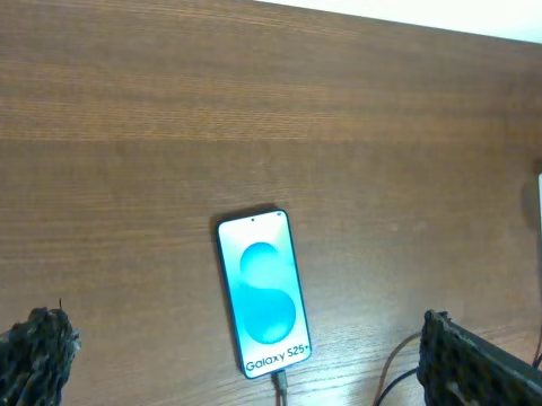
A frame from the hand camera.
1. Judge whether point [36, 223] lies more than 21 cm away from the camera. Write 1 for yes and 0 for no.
1
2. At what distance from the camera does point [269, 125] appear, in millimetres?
382 mm.
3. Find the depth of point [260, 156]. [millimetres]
377 mm.
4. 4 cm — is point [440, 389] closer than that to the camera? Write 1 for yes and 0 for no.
0
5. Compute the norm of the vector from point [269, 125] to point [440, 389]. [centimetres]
32.1 cm.
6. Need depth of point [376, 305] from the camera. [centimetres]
42.3 cm.
